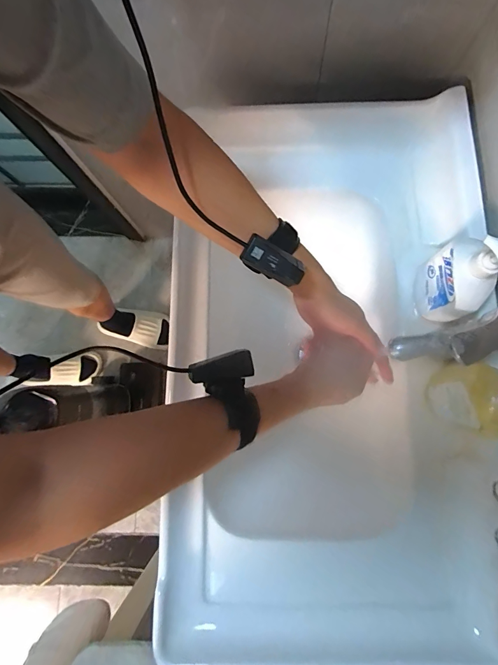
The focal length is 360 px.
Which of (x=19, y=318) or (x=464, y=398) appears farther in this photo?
(x=19, y=318)

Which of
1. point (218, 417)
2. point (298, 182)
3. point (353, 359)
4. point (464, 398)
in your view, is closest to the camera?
point (218, 417)

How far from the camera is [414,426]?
542 mm

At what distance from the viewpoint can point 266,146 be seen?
61.6cm

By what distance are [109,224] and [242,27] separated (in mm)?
1123

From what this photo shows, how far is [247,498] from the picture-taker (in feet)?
1.83

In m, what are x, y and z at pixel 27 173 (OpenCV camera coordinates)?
(-0.755, -0.547, 1.239)

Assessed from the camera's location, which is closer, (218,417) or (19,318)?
(218,417)

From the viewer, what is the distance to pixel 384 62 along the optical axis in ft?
1.97

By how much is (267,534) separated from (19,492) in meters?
0.37

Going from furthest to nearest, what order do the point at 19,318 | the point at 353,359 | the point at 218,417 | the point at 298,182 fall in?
the point at 19,318, the point at 298,182, the point at 353,359, the point at 218,417

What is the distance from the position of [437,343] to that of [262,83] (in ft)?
1.90

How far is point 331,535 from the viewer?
0.52 m

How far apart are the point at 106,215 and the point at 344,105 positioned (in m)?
1.23

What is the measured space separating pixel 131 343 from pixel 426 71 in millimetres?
1281

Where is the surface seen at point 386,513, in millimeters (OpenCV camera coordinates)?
(202, 261, 525)

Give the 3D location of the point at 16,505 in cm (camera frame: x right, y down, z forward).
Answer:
(-16.2, 12.1, 26.8)

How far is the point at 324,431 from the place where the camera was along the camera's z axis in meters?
0.60

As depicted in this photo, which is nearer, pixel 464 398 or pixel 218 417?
pixel 218 417

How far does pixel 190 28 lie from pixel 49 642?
107.3 cm

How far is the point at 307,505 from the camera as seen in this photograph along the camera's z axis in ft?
1.80

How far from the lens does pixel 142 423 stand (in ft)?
1.18
